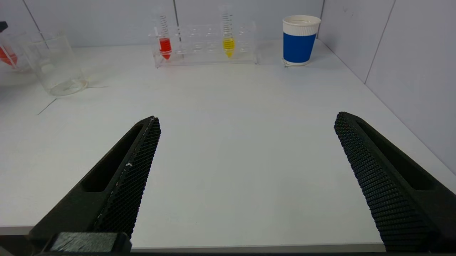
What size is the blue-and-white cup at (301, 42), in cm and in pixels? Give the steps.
Real size: about 11.0 cm
Edges: (301, 15), (301, 65)
Size in the image = 65 - 15 = 50 px
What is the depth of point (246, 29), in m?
0.641
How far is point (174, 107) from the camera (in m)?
0.402
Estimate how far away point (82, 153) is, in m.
0.319
